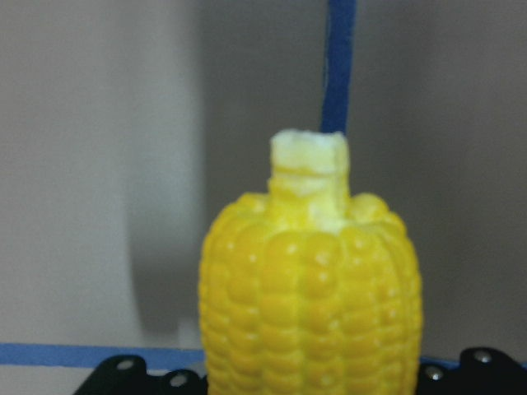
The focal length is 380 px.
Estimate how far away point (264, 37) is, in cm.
13.7
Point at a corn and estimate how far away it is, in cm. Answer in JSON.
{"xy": [310, 280], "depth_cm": 8.9}
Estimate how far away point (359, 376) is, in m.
0.091
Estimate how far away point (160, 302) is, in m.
0.154
